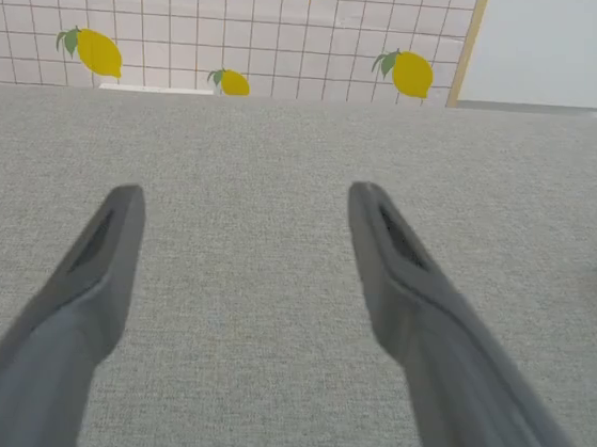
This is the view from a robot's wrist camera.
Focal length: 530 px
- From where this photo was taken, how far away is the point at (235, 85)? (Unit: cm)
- Roughly 98cm.
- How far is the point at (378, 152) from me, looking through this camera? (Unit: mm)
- 401mm from the camera.
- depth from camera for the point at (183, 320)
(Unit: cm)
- I'd say 26cm.
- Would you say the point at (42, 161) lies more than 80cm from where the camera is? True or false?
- false
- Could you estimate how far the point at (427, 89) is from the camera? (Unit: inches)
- Somewhere near 41in.
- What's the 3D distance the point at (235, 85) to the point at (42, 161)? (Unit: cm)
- Around 68cm.
